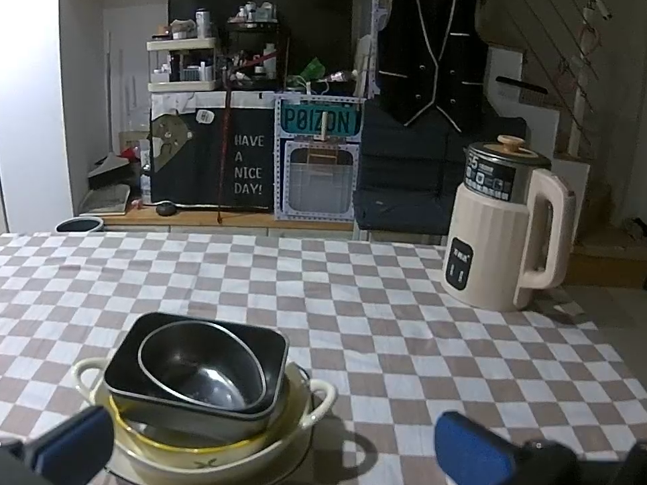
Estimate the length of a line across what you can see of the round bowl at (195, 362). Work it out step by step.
Real size: about 10.4 cm
Opposite edges: (139, 348), (265, 378)
Size in the image = sqrt((265 - 139)^2 + (378 - 348)^2) = 130 px
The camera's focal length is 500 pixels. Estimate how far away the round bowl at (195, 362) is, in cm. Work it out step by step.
Distance = focal length * real size / size in the image = 500 * 10.4 / 130 = 40.0 cm
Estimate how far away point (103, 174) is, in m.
2.447
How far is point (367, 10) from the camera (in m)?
2.015
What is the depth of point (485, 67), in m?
1.854
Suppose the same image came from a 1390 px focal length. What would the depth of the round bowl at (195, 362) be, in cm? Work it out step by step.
Distance = focal length * real size / size in the image = 1390 * 10.4 / 130 = 111.2 cm
